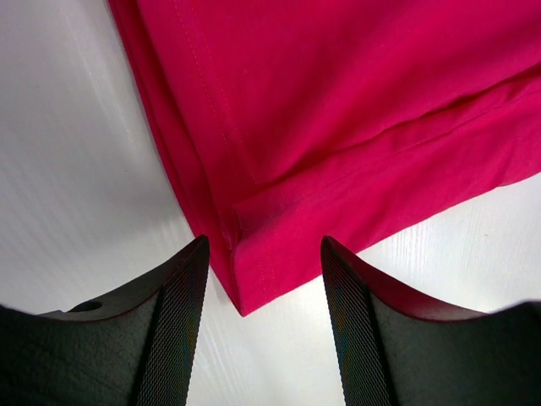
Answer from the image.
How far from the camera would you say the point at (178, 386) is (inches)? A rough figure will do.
The point at (178, 386) sits 4 inches from the camera.
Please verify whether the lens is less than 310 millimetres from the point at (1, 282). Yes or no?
yes
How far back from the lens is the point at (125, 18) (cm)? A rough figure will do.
In this image, the depth of the point at (125, 18) is roughly 12 centimetres.
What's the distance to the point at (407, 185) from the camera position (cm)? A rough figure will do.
The range from the camera to the point at (407, 185) is 22 centimetres.
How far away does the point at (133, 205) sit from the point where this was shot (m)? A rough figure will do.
The depth of the point at (133, 205) is 0.15 metres.
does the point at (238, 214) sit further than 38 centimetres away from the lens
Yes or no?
no
